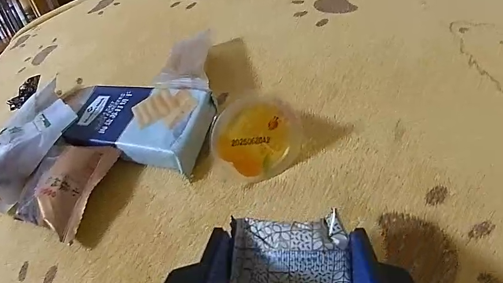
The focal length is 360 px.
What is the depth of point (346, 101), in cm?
21.0
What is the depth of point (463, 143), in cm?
17.5
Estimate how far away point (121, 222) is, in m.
0.177
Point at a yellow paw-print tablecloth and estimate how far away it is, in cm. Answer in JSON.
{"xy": [405, 49], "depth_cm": 23.7}
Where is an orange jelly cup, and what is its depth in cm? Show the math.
Position in the image: (255, 138)
Edge pixels: (212, 130), (300, 146)
Size in pixels = √((300 − 212)² + (146 − 130)²) = 89 px
Physical size ≈ 4.6 cm
Distance = focal length × physical size ÷ size in pixels = 360 × 4.6 ÷ 89 = 18.6 cm
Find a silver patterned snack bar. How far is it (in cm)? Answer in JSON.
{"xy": [290, 253], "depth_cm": 11.8}
